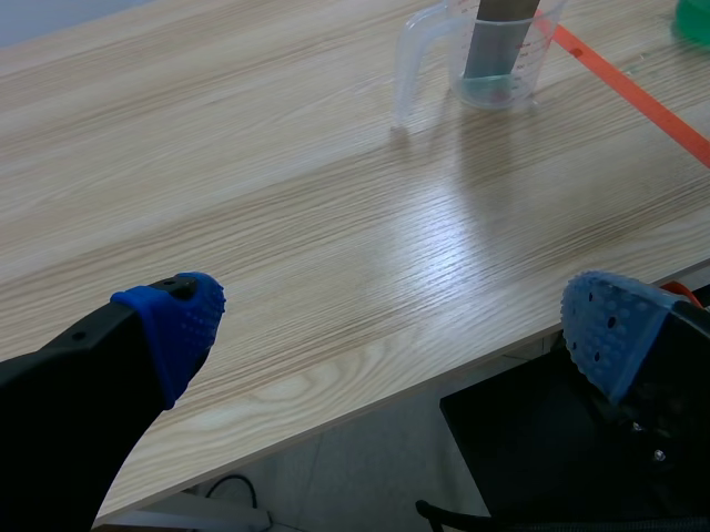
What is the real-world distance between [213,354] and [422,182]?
0.666 feet

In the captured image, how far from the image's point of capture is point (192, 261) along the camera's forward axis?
0.337 meters

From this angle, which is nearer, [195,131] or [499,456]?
[195,131]

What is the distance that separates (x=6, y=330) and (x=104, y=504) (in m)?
0.165

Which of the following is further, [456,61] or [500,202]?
[456,61]

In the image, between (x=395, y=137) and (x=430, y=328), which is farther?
(x=395, y=137)

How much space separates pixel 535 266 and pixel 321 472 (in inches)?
29.81

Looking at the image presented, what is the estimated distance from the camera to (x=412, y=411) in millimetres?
936

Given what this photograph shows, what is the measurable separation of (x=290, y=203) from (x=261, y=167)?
0.174 feet

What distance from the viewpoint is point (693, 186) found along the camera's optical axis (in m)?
0.314

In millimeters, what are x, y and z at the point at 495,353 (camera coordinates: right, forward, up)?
(85, 273, -49)

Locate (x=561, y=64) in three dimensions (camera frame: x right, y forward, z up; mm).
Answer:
(187, 399, 194)

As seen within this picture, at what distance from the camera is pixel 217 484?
35.89 inches

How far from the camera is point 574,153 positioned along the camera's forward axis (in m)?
0.344

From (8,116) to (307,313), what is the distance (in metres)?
0.429

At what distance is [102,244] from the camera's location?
1.172 feet

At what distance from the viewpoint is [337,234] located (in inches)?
13.07

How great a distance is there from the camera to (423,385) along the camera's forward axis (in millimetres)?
269

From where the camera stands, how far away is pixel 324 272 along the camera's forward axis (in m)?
0.316

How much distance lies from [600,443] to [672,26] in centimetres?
41.2

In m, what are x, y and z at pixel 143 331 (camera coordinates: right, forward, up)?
(-0.042, 0.086, -0.011)

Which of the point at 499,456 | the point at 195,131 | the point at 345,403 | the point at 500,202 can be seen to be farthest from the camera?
the point at 499,456

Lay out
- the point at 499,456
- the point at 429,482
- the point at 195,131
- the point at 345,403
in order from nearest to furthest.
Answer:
the point at 345,403, the point at 195,131, the point at 499,456, the point at 429,482
